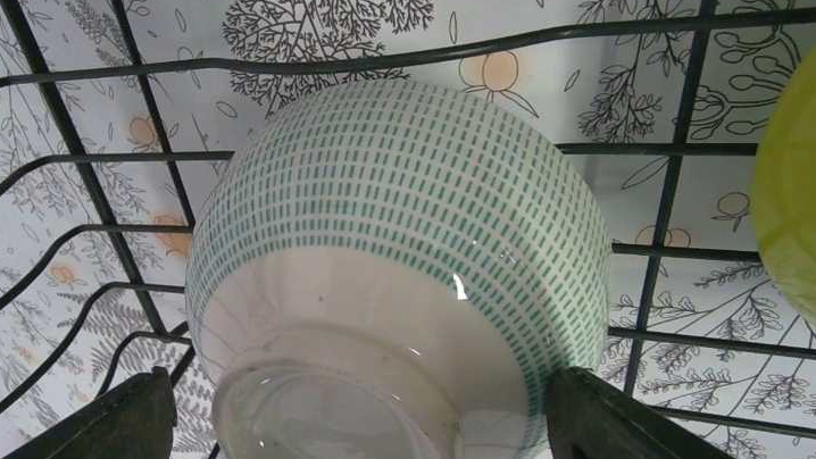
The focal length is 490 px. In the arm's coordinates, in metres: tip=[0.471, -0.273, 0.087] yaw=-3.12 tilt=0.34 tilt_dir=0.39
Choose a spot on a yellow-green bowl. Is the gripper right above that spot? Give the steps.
Yellow-green bowl: at (790, 191)
Spot straight below the gripper: (358, 396)
Gap right in the image ≈ 0.071 m
Gap up in the image ≈ 0.034 m
Image right, in the arm's axes = (cos(yaw), sin(yaw)) = (cos(-3.12), sin(-3.12)) = (-1.000, -0.022)
Image up, in the arm's axes = (-sin(yaw), cos(yaw)) = (0.022, -1.000)
Move = gap right × image right + gap up × image up = 0.071 × (-1.000, -0.022) + 0.034 × (0.022, -1.000) = (-0.070, -0.036) m
Goal = tip + move = (0.471, -0.273) + (-0.070, -0.036) = (0.401, -0.309) m
Length of the move = √((-0.070)² + (-0.036)²) = 0.079 m
Lined up (within 0.02 m)? 0.079 ≥ 0.02, so no
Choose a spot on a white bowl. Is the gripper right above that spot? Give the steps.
White bowl: at (398, 266)
Spot straight below the gripper: (358, 396)
Gap right in the image ≈ 0.006 m
Gap up in the image ≈ 0.027 m
Image right, in the arm's axes = (cos(yaw), sin(yaw)) = (cos(-3.12), sin(-3.12)) = (-1.000, -0.022)
Image up, in the arm's axes = (-sin(yaw), cos(yaw)) = (0.022, -1.000)
Move = gap right × image right + gap up × image up = 0.006 × (-1.000, -0.022) + 0.027 × (0.022, -1.000) = (-0.005, -0.027) m
Goal = tip + move = (0.471, -0.273) + (-0.005, -0.027) = (0.466, -0.300) m
Length of the move = √((-0.005)² + (-0.027)²) = 0.027 m
Lined up (within 0.02 m)? 0.027 ≥ 0.02, so no
